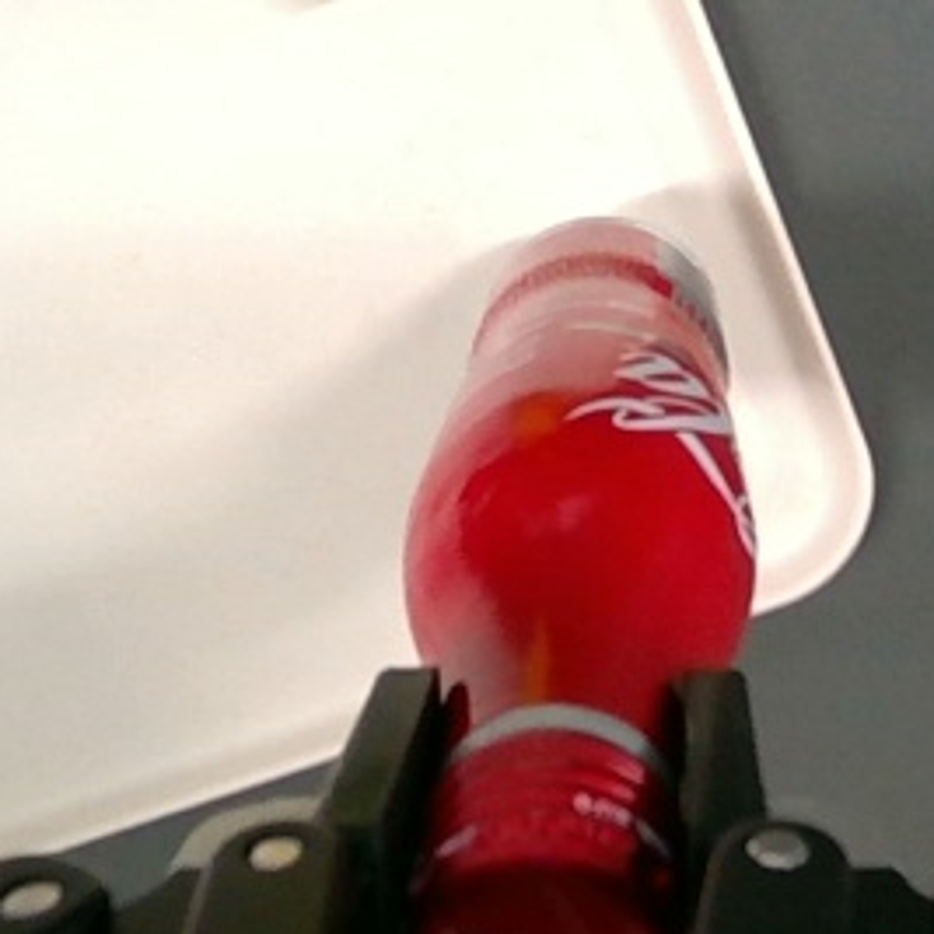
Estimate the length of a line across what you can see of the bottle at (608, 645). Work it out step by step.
Physical span ≈ 4.1 cm
Edge pixels: (418, 645), (739, 645)
Span in pixels = 739 - 418 = 321 px
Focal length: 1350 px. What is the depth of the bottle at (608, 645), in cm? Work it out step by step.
Depth = focal length × physical span / span in pixels = 1350 × 4.1 / 321 = 17.2 cm
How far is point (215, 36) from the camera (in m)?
0.301
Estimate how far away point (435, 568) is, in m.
0.175
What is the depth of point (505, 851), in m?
0.122
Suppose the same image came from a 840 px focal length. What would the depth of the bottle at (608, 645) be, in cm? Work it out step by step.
Depth = focal length × physical span / span in pixels = 840 × 4.1 / 321 = 10.7 cm
